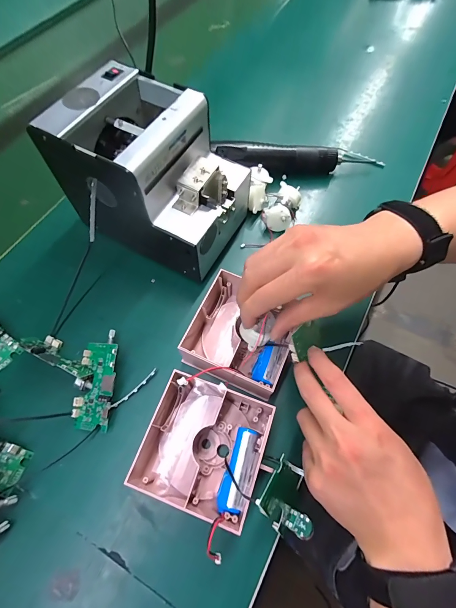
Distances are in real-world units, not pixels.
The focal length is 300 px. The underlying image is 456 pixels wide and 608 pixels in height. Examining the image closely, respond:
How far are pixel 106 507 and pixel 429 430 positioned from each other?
14.53 inches

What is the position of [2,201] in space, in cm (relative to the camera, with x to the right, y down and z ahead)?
(-33.4, -15.2, 44.9)

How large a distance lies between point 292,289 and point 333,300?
0.137 ft

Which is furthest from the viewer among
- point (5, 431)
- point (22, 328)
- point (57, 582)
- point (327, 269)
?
point (22, 328)

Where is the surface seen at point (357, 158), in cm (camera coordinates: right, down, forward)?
(20.4, -22.8, 47.5)

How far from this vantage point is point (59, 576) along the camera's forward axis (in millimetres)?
258

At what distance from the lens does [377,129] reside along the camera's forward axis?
523 mm

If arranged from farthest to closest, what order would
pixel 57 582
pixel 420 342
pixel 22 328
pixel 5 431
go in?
pixel 420 342, pixel 22 328, pixel 5 431, pixel 57 582

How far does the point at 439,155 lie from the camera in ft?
4.013

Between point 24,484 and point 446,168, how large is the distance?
156.4cm

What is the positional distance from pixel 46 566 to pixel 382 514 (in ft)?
0.918

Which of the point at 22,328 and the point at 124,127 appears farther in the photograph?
the point at 22,328

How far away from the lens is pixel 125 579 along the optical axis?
0.254 meters

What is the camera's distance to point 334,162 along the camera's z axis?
44.0 cm

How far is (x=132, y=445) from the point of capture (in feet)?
1.009

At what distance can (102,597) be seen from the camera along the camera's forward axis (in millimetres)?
249

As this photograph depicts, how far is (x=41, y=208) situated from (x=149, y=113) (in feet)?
0.790

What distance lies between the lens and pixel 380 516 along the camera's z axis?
212 mm

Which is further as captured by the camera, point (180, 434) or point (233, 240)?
point (233, 240)

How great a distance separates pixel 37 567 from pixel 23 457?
91 mm

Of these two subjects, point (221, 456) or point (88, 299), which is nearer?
point (221, 456)

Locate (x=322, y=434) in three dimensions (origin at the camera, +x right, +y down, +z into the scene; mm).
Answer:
(76, 104, 242)

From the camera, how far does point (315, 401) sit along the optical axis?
9.79 inches
